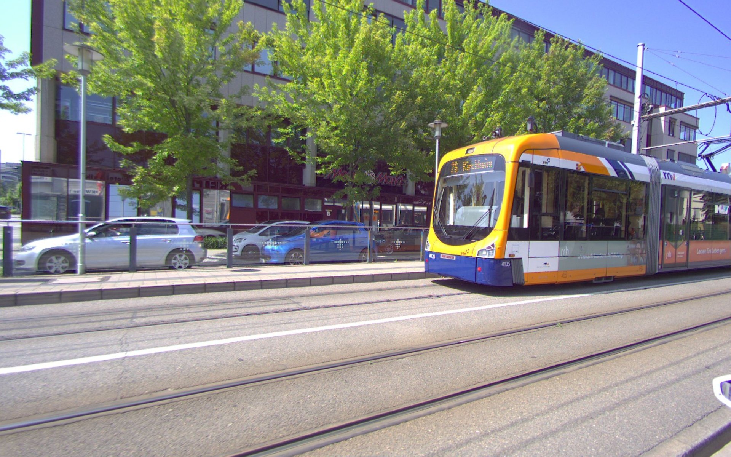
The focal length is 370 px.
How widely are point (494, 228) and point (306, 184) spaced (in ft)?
46.8

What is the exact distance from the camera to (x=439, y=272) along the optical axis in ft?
31.0

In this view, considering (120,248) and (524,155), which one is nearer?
(524,155)

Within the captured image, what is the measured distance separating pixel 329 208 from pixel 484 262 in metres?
14.6

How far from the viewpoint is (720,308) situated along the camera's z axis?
251 inches

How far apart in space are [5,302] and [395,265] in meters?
6.84

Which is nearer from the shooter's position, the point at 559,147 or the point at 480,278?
the point at 559,147

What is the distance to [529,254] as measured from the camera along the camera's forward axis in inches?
295

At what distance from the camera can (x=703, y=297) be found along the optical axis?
292 inches

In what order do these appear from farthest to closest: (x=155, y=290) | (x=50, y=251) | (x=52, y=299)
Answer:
(x=50, y=251), (x=155, y=290), (x=52, y=299)

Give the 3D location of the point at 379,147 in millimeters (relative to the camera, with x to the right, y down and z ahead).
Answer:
(492, -3457, 16056)

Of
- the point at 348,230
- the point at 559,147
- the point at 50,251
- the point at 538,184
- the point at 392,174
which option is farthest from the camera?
the point at 392,174

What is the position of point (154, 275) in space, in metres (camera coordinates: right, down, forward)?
(-3.74, 0.75, 6.54)

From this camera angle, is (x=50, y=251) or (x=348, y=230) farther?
(x=348, y=230)

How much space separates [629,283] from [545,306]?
164 inches

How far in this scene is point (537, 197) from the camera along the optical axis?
7657mm

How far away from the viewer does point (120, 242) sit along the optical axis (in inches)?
370

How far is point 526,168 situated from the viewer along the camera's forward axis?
27.6ft

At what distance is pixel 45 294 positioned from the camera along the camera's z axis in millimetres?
5535

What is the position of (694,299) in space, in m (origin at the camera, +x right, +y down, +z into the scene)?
(6.18, 1.24, 7.11)

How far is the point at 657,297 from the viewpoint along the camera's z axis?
22.9ft

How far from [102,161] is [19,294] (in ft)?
51.2

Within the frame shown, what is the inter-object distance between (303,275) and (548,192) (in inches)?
211
